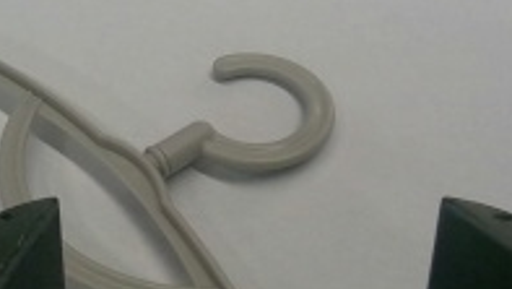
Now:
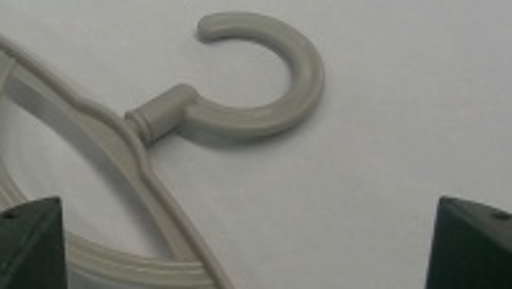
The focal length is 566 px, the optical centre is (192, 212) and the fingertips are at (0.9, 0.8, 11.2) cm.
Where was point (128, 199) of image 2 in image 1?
[149, 229]
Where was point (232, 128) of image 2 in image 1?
[247, 162]
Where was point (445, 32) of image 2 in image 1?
[449, 70]
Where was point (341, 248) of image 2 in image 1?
[353, 276]
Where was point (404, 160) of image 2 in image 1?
[411, 191]
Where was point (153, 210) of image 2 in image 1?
[172, 240]
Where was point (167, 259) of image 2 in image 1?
[186, 286]
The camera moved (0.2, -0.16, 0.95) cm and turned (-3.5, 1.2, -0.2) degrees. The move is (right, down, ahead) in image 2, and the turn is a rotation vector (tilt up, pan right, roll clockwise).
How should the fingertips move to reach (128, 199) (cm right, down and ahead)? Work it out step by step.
Same point in image 1: (149, 229)
Lens distortion: small
With the camera's turn undone = (149, 229) rotated by (3.5, -1.2, 0.2) degrees = (137, 194)
Shift in x = 137 - 128 = 9 px, too small to triangulate
Depth by eye ≈ 19.7 cm
Right of the camera = (x - centre x) * depth / focal length = (128 - 192) * 19.7 / 566 = -2.2 cm
Down from the camera = (y - centre y) * depth / focal length = (199 - 212) * 19.7 / 566 = -0.5 cm
Offset = (right, down, depth) - fingertips = (-2.2, -0.5, 19.7) - (0.9, 0.8, 11.2) = (-3.1, -1.3, 8.5) cm
Between the fingers? no
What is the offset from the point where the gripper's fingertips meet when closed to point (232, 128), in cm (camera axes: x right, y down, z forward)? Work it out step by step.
Same point in image 1: (247, 162)
Lens distortion: small
With the camera's turn undone = (247, 162) rotated by (3.5, -1.2, 0.2) degrees = (236, 127)
Shift in x = 236 - 232 = 4 px, too small to triangulate
Depth by eye ≈ 20.4 cm
Right of the camera = (x - centre x) * depth / focal length = (232 - 192) * 20.4 / 566 = 1.4 cm
Down from the camera = (y - centre y) * depth / focal length = (128 - 212) * 20.4 / 566 = -3.0 cm
Offset = (right, down, depth) - fingertips = (1.4, -3.0, 20.4) - (0.9, 0.8, 11.2) = (0.5, -3.8, 9.2) cm
Between the fingers? no
